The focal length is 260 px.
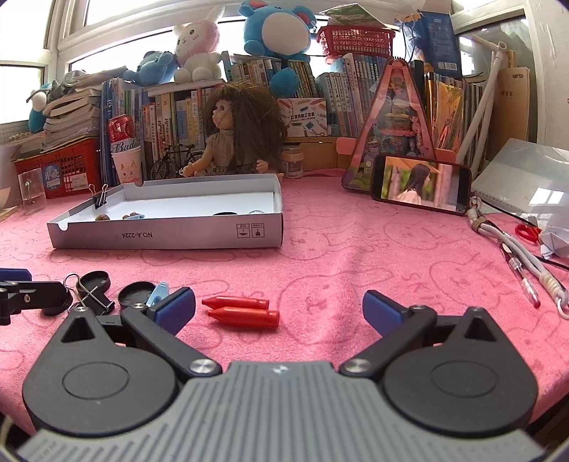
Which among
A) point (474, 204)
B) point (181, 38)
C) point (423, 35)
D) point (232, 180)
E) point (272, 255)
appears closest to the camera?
point (272, 255)

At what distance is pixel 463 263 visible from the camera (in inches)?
8.37

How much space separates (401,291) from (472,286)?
7.0 centimetres

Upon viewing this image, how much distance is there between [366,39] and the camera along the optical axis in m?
0.555

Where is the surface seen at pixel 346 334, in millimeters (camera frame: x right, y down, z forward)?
(39, 65, 147)

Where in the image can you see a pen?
(523, 281)

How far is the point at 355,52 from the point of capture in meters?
0.574

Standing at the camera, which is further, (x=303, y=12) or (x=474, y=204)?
(x=303, y=12)

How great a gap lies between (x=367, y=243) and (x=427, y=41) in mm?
669

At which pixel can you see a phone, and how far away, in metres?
[420,188], 0.374 metres

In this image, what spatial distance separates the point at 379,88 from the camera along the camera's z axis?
1.235 ft

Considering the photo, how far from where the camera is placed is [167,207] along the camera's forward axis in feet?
1.297

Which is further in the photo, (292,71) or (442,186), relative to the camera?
(292,71)

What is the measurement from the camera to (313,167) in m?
0.620

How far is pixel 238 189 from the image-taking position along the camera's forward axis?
1.504ft

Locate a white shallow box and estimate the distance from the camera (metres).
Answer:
(167, 231), 0.246 metres

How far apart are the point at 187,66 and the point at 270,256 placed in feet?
2.073

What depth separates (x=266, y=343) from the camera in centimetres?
14.4

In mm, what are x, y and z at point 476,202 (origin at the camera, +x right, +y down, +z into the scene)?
(307, -37, 336)

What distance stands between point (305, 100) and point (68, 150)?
0.650 m
